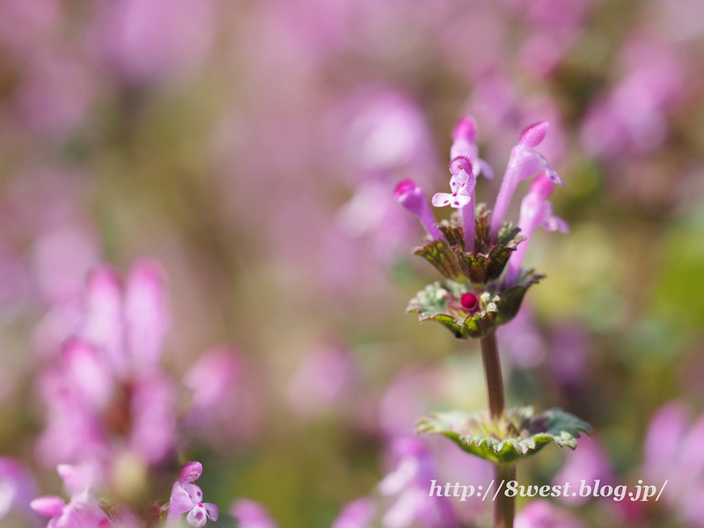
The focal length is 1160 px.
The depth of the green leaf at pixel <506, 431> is 13.4 centimetres.
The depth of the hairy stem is 12.8 centimetres.
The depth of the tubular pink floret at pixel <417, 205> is 13.2 centimetres.
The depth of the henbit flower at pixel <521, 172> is 13.7 centimetres.
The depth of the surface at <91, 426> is 16.4 centimetres.
